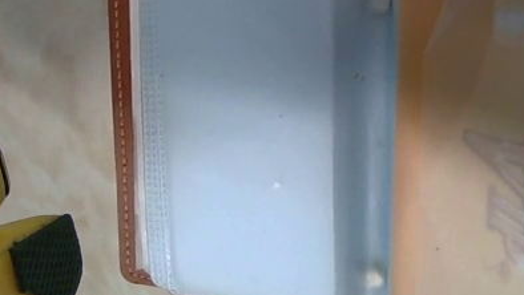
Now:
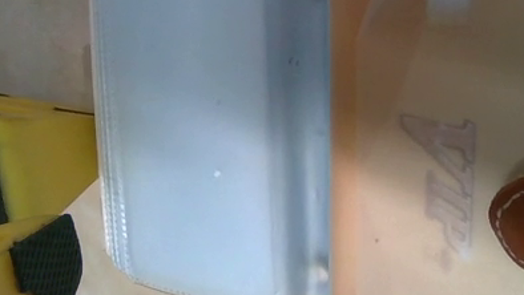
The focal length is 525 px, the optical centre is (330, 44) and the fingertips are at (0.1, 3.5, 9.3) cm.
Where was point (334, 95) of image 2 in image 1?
[400, 109]
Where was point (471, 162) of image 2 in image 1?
out of view
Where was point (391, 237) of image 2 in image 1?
[452, 246]
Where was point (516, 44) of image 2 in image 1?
out of view
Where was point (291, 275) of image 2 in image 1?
[349, 280]
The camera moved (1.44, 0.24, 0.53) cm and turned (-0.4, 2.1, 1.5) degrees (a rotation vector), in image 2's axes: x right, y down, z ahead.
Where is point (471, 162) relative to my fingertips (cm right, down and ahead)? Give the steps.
In image 1: out of view, so can't triangulate
Depth by eye ~ 10.4 cm
Right of the camera = (x - centre x) * depth / focal length = (471 - 330) * 10.4 / 525 = 2.8 cm
Down from the camera = (y - centre y) * depth / focal length = (162 - 44) * 10.4 / 525 = 2.3 cm
From the fingertips = (right, down, depth) - fingertips = (2.8, 2.3, 10.4) - (0.1, 3.5, 9.3) = (2.7, -1.2, 1.1) cm
If I closed now, would that point be between the fingertips? maybe
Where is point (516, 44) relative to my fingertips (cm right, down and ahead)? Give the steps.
In image 1: out of view, so can't triangulate
Depth by eye ~ 9.8 cm
Right of the camera = (x - centre x) * depth / focal length = (516 - 330) * 9.8 / 525 = 3.5 cm
Down from the camera = (y - centre y) * depth / focal length = (44 - 44) * 9.8 / 525 = 0.0 cm
From the fingertips = (right, down, depth) - fingertips = (3.5, 0.0, 9.8) - (0.1, 3.5, 9.3) = (3.4, -3.5, 0.5) cm
If I closed now, would that point be between the fingertips? no
